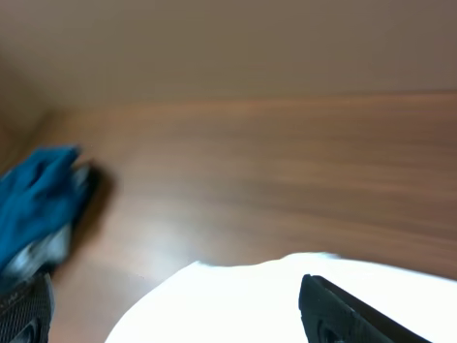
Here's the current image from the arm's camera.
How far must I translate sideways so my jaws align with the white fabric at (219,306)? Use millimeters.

Right by 47 millimeters.

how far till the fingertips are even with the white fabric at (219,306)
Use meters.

0.237 meters.

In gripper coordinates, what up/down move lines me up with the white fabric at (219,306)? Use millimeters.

Down by 266 millimeters.

